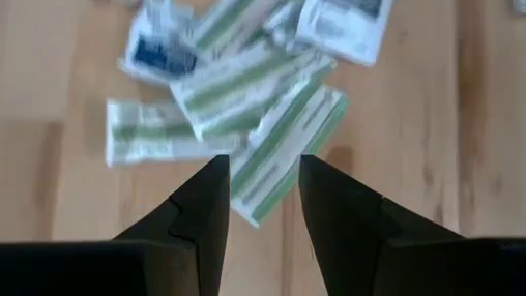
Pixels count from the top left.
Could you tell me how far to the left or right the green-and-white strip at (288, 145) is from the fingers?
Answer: right 1.9 centimetres
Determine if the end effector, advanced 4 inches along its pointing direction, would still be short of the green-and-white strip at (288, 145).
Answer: no
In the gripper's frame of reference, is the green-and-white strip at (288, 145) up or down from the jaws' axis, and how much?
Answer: down 2.8 centimetres
